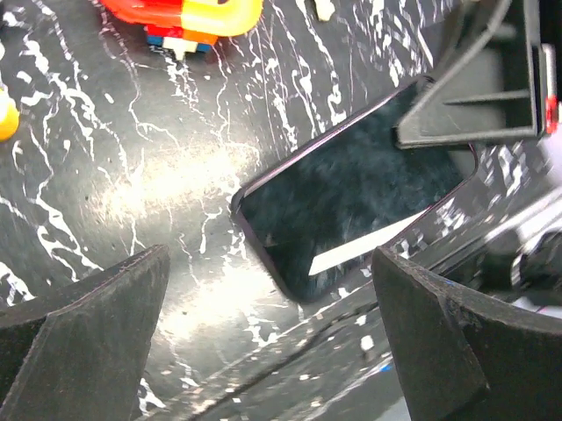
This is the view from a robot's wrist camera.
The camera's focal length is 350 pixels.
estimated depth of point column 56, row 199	30.2 cm
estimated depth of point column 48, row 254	29.5 cm
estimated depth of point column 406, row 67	48.8 cm
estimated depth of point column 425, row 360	9.8 cm
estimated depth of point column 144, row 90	34.2 cm
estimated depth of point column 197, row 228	34.8 cm
